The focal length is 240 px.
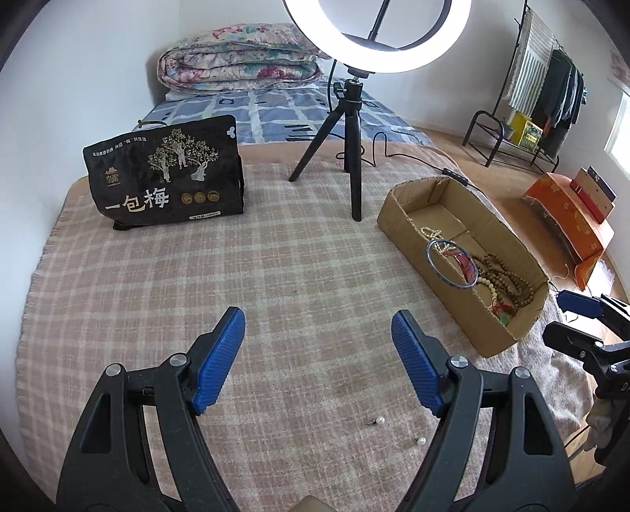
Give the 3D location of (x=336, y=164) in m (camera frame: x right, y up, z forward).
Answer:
(0.041, 0.165, 0.458)

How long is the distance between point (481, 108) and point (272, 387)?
2.519 meters

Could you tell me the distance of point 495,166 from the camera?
1.509m

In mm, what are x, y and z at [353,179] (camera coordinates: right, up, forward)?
(55, 101, 342)

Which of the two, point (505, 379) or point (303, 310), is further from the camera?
point (303, 310)

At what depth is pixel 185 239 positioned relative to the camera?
29.7 cm

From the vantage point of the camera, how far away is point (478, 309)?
0.215m

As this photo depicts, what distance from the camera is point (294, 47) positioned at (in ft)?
2.396

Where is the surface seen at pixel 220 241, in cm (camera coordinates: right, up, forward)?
(-12.5, 1.0, 30.4)

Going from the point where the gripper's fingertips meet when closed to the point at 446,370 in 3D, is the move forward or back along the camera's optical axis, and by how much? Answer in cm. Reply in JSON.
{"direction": "back", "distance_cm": 6.4}

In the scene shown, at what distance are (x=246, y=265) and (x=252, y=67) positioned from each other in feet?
3.099

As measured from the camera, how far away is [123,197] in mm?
256

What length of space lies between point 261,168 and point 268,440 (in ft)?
1.346

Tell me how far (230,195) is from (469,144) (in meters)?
2.186

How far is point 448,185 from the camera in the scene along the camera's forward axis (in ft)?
1.234

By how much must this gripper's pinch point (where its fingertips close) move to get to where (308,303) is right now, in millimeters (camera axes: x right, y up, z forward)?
(-7, -25, 132)

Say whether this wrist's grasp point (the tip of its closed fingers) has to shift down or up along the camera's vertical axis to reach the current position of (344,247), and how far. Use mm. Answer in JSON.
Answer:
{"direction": "up", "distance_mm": 36}

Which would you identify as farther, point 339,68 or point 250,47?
point 339,68

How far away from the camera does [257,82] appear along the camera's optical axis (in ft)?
2.782

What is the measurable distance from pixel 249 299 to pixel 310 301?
0.067 meters

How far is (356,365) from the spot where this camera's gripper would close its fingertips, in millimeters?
128

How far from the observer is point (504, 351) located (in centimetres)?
23.3

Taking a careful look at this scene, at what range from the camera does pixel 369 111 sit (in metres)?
0.811

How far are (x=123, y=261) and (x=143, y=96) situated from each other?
83.9 cm

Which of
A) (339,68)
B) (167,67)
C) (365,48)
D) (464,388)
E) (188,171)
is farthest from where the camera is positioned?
(339,68)

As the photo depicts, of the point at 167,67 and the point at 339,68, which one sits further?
the point at 339,68

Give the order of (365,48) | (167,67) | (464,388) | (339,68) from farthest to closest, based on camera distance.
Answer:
(339,68), (167,67), (365,48), (464,388)
